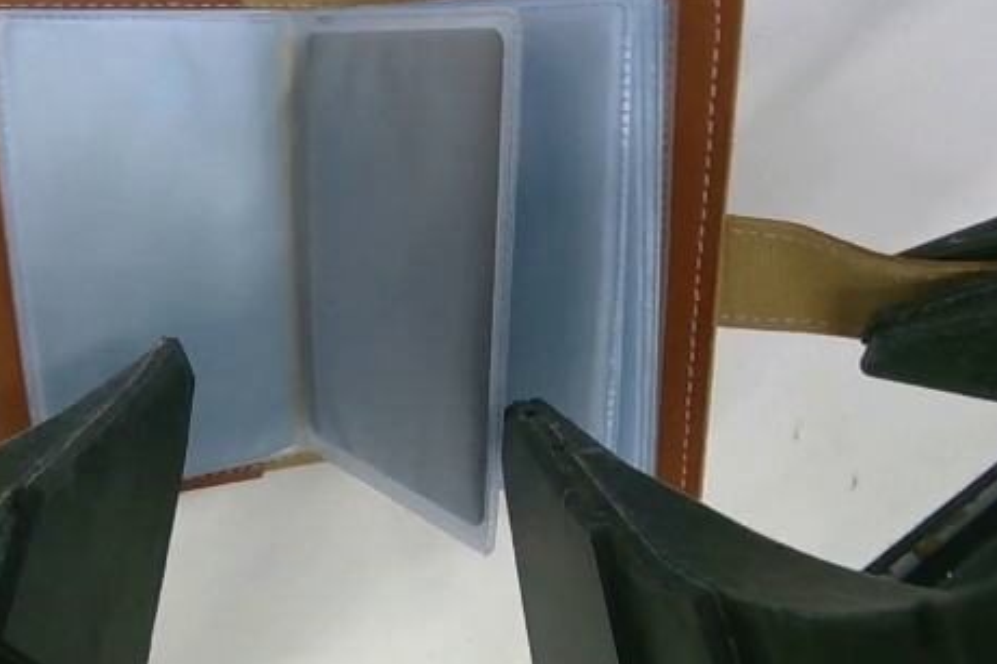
Question: right of the claw: the strap at pixel 790,277? Yes or no?
Answer: Yes

Question: Robot, how far forward along the gripper's pointing direction is the strap at pixel 790,277 from your fingertips (centimeters)?
Answer: 1.3 centimetres

